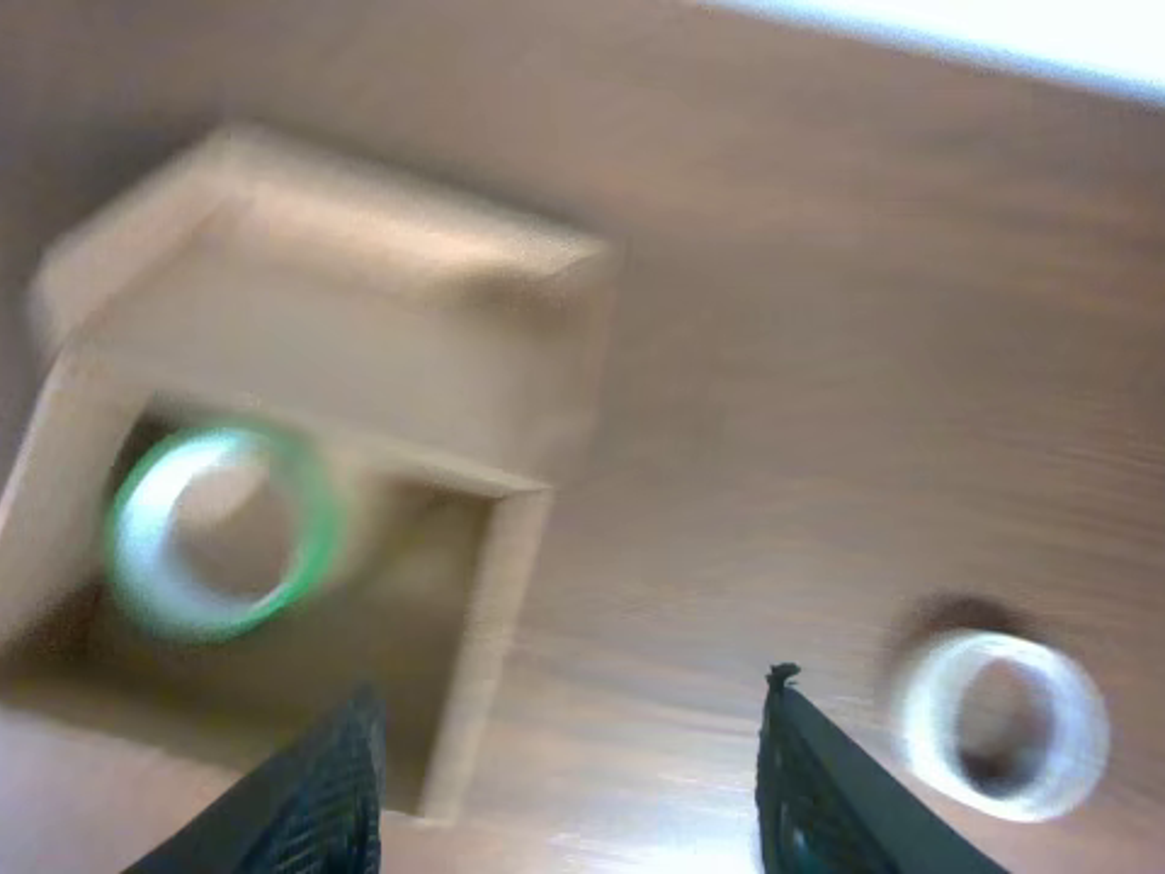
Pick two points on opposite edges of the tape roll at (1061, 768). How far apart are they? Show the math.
True size ≈ 9.1 cm
Edge pixels: (975, 806), (1030, 643)
Size in the image = sqrt((1030 - 975)^2 + (806 - 643)^2) = 172 px
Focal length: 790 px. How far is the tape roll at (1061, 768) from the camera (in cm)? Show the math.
Depth = focal length * true size / size in the image = 790 * 9.1 / 172 = 41.8 cm
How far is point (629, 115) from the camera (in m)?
0.42
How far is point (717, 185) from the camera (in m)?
0.43
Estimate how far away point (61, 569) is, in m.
0.33
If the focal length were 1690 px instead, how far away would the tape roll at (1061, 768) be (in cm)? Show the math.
Depth = focal length * true size / size in the image = 1690 * 9.1 / 172 = 89.4 cm
